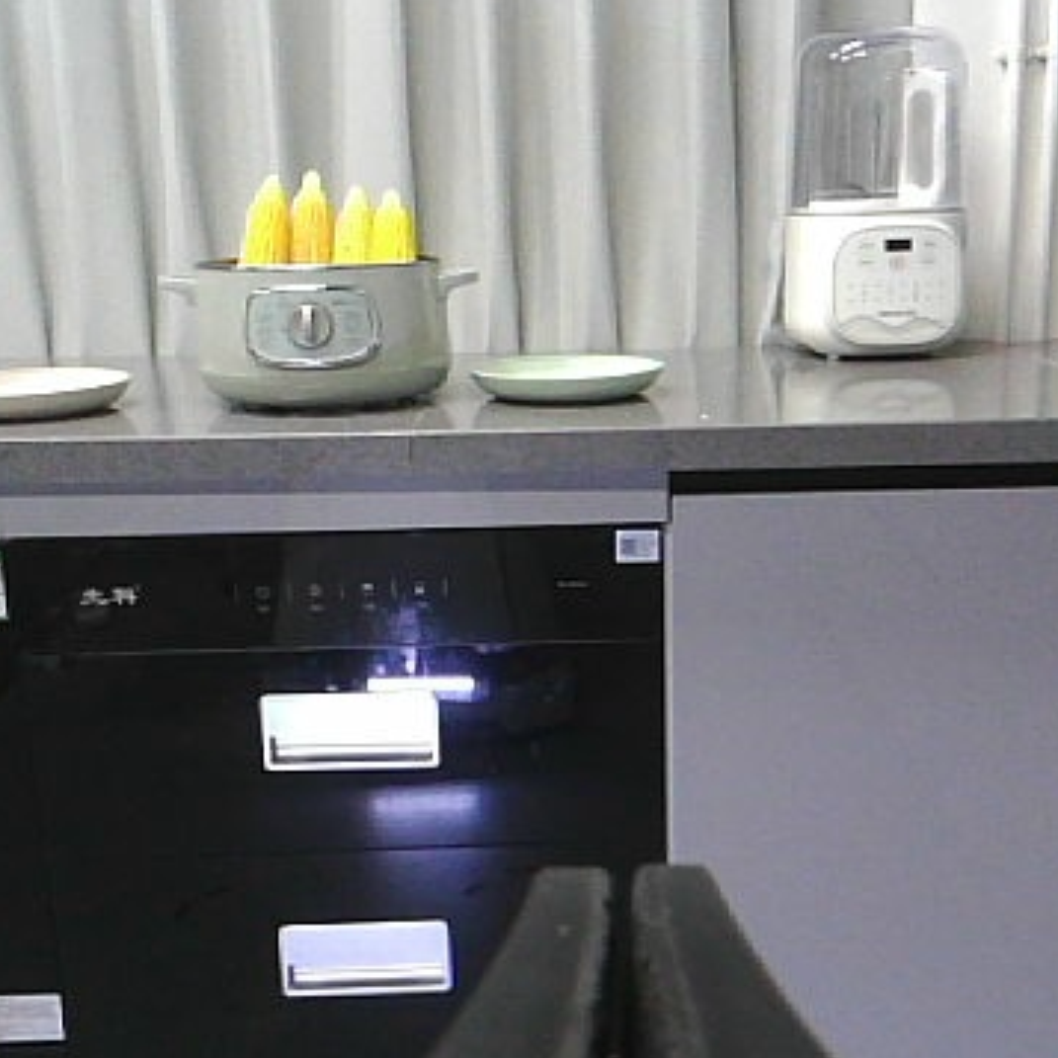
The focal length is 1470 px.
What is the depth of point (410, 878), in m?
1.413
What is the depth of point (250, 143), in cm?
176.8
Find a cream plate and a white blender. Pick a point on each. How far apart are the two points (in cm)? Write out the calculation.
Cream plate: at (529, 374), depth ~ 145.4 cm
White blender: at (878, 223), depth ~ 166.0 cm
Offset in the image plane ~ 43.1 cm
Depth offset = 166.0 - 145.4 = 20.6 cm
Distance = sqrt(offset in the image plane**2 + depth offset**2) = sqrt(43.1**2 + 20.6**2) = 47.8 cm
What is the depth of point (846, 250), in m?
1.663
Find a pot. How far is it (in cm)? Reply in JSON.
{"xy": [291, 336], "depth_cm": 141.1}
